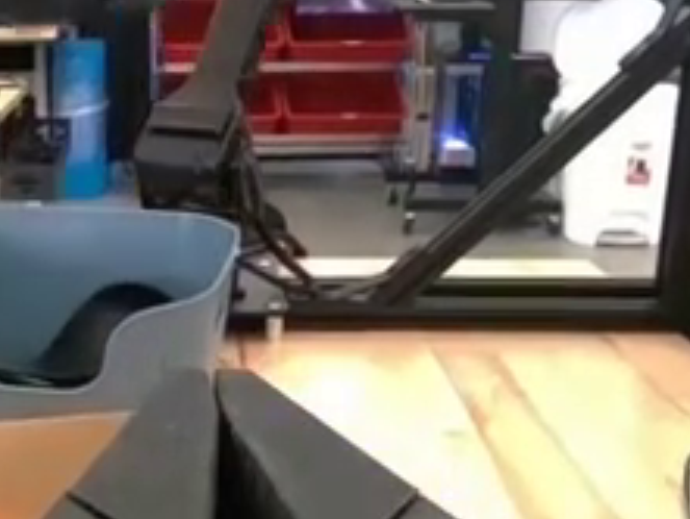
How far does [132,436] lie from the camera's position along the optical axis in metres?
0.085

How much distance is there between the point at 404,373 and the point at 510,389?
6.9 cm

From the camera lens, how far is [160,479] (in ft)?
0.250

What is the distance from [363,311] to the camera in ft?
2.599

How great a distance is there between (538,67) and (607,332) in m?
3.147

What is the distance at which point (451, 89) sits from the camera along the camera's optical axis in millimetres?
3907

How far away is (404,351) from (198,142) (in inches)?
8.33

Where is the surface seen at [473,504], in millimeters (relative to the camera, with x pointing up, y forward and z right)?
(-128, 557, 63)

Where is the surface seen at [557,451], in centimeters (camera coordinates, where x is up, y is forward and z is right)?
(-11.1, 62.4, 11.7)

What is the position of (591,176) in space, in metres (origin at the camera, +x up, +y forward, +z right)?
(0.296, 3.869, 0.846)

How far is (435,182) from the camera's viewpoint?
3.951 metres

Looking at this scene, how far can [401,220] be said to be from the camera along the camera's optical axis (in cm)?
363.7

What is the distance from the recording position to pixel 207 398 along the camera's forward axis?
0.097 m

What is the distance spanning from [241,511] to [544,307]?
29.41 inches

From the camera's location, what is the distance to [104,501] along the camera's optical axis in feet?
0.235

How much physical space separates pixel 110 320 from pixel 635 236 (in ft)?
11.471

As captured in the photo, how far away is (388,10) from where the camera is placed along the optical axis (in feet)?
12.628

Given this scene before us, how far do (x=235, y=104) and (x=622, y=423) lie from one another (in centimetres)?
33.6
